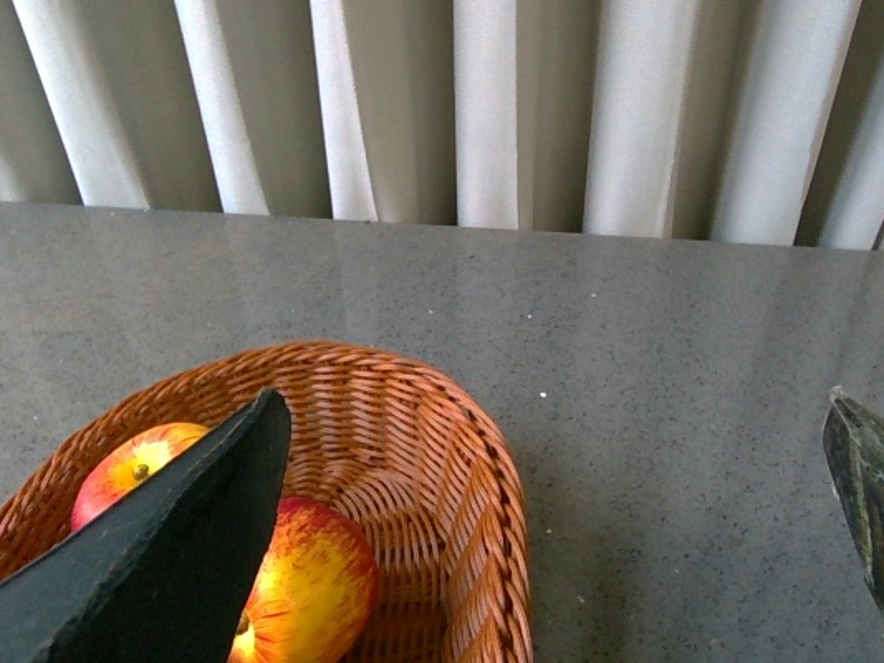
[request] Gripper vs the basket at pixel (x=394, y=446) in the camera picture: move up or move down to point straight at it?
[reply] In the camera picture, the jaws need to travel toward the basket at pixel (x=394, y=446) by going down.
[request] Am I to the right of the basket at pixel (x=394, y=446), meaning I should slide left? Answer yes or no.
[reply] Yes
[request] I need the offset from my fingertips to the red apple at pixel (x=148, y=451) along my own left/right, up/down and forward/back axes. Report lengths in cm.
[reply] For the tool tip to get to the red apple at pixel (x=148, y=451), move it 17.5 cm to the left, 16.4 cm down and 15.5 cm forward.
